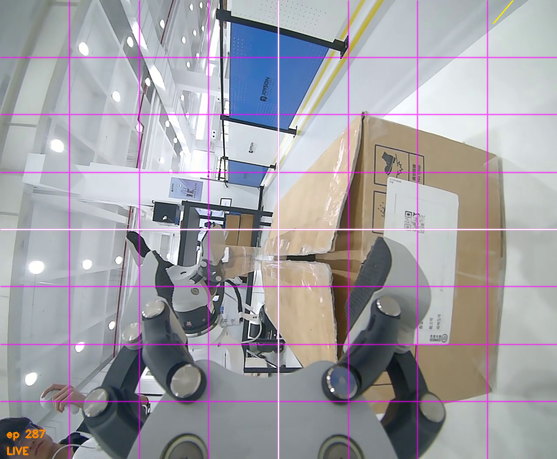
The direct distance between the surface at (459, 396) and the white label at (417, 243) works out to fourteen centimetres.
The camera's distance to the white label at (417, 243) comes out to seventeen centimetres.
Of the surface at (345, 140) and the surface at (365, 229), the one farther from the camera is the surface at (345, 140).
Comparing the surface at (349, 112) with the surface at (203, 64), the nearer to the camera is the surface at (349, 112).
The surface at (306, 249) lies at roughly twenty centimetres from the camera.
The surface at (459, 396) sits sixteen centimetres from the camera.
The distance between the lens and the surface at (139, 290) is nine centimetres.
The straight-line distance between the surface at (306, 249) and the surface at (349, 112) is one hundred fifty-three centimetres.
